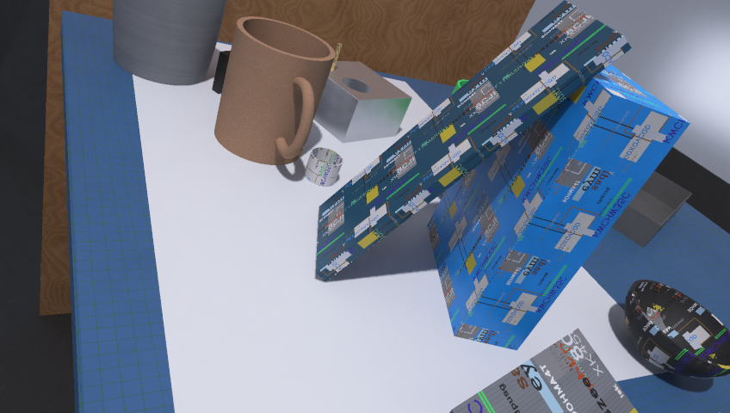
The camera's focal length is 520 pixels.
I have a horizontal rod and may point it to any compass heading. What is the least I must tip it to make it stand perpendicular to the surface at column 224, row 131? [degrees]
1°
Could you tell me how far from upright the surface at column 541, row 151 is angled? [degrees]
0°
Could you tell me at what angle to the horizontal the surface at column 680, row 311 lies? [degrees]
65°
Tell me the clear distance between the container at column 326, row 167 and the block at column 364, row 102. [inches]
2.9 in
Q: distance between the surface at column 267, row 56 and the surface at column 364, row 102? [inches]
6.1 in
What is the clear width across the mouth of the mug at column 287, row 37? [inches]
3.1 in
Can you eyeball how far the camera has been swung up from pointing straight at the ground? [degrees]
59°
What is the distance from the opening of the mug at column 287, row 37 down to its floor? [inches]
4.1 in
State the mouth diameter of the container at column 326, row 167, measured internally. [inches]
1.1 in
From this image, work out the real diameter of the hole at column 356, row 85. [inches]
1.4 in
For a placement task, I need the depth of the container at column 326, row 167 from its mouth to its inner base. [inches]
0.8 in
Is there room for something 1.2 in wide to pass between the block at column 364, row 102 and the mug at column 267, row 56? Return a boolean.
True
